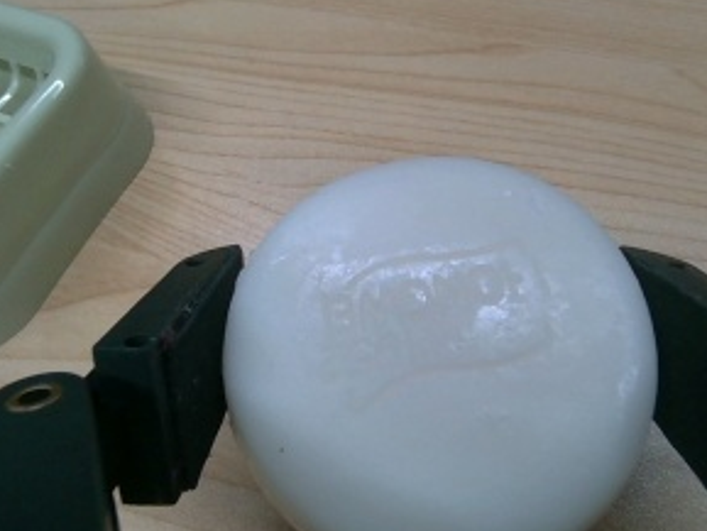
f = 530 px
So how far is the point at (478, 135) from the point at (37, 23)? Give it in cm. 11.7
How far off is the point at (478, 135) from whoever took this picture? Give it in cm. 14.4
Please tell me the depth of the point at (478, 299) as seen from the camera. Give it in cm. 7.2
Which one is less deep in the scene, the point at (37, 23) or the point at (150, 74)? point at (37, 23)
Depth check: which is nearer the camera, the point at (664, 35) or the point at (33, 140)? point at (33, 140)
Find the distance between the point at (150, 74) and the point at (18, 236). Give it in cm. 7.2
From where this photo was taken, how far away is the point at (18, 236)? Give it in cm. 12.7
